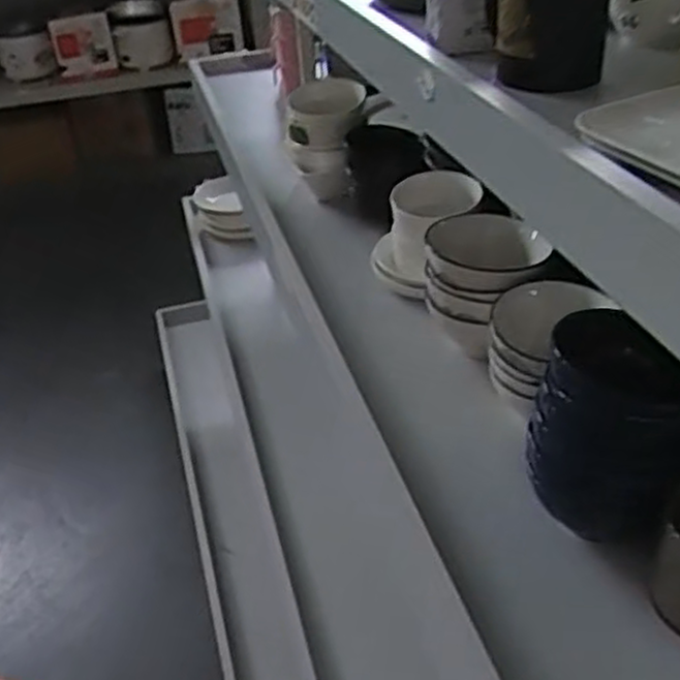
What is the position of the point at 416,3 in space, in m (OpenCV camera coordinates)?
(0.082, -0.357, 0.840)

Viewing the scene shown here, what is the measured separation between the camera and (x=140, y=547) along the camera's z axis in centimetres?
218.1

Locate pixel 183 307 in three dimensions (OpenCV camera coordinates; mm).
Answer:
(-469, -98, 2405)

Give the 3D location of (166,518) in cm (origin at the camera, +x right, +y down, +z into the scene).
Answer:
(-46.8, 48.1, 219.0)

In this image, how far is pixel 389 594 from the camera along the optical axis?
135.0 cm

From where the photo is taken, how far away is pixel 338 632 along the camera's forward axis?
1367 mm

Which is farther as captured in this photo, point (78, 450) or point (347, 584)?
point (78, 450)

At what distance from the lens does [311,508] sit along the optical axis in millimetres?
1425

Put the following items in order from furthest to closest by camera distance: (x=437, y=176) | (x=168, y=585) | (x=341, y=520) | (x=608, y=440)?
1. (x=168, y=585)
2. (x=341, y=520)
3. (x=437, y=176)
4. (x=608, y=440)

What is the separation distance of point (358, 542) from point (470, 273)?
0.758m

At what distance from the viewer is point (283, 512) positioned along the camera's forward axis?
1.468 metres

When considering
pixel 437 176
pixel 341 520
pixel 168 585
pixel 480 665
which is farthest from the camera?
pixel 168 585

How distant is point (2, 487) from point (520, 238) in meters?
1.993

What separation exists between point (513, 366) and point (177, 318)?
6.086ft

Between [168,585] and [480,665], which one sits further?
[168,585]

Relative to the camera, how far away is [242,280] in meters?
1.752

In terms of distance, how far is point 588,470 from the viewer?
22.07 inches

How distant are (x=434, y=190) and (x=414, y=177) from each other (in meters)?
0.036

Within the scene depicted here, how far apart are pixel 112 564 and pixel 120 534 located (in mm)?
80

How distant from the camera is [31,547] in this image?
2.110 m

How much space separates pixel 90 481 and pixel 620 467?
2.005 m

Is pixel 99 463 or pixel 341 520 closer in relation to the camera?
pixel 341 520

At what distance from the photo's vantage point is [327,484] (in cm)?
142.8
